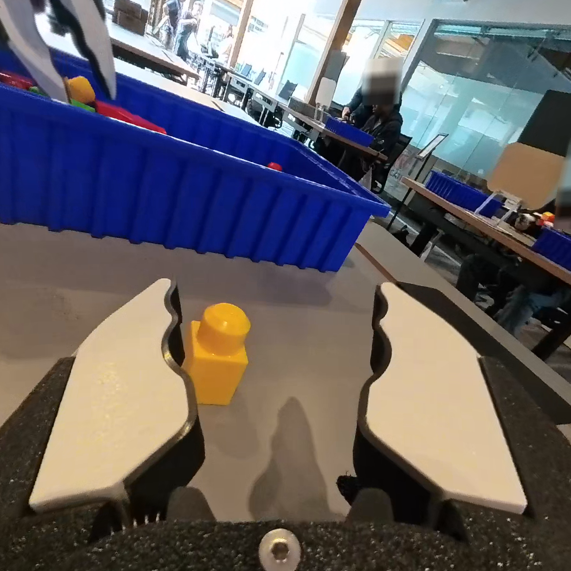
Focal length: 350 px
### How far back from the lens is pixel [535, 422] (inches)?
About 2.8 in.

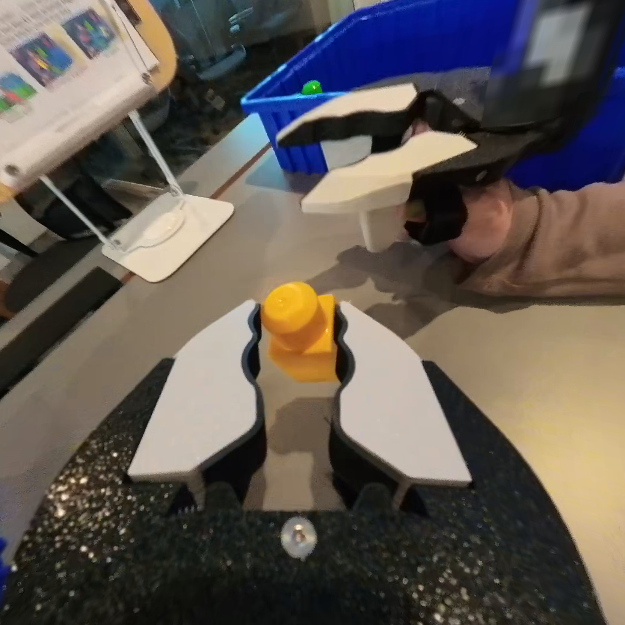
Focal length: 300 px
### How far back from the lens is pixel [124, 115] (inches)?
About 15.0 in.

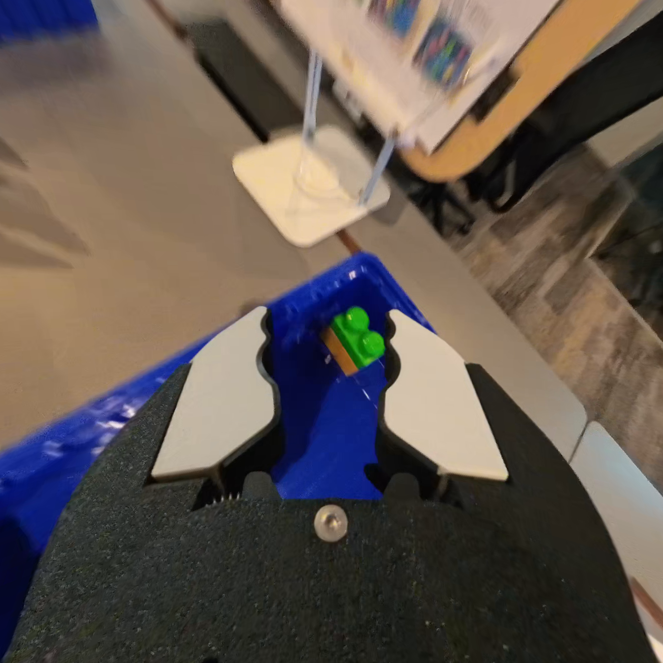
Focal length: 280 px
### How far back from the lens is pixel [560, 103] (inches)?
About 43.5 in.

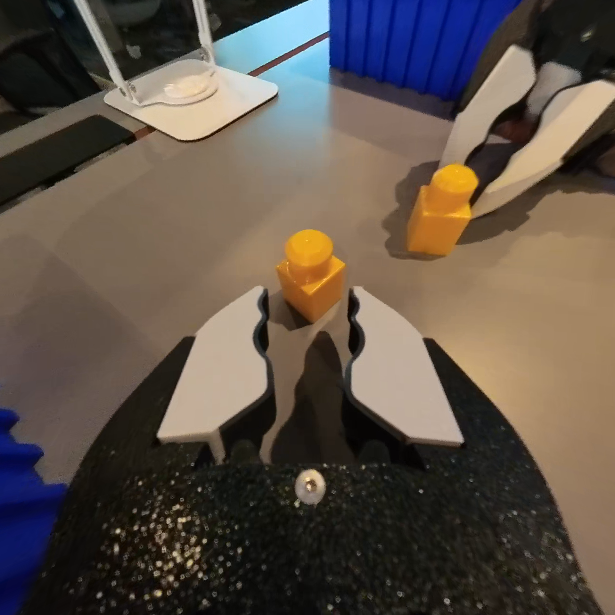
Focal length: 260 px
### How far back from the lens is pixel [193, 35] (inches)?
About 103.9 in.

